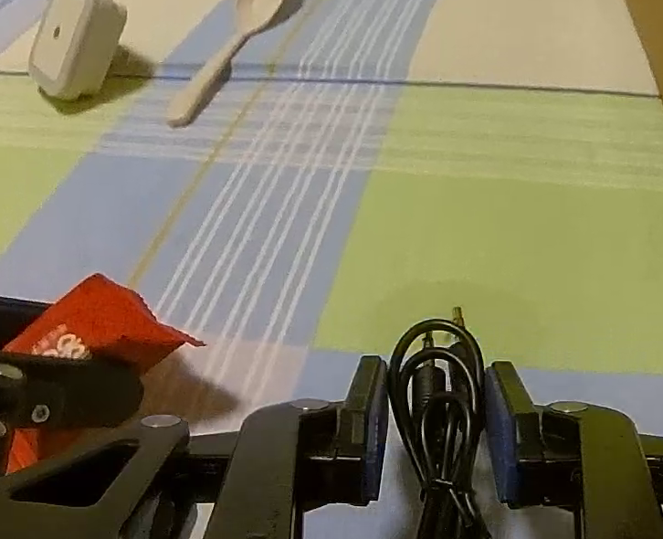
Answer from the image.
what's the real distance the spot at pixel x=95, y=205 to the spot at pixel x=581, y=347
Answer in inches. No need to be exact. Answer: 8 inches
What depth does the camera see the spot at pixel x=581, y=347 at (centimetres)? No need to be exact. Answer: 21 centimetres
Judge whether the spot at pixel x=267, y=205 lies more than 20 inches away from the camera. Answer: no
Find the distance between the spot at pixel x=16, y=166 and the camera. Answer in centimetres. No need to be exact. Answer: 33 centimetres
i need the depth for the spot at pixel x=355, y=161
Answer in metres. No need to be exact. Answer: 0.29 metres
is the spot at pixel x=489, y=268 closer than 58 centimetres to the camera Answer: yes
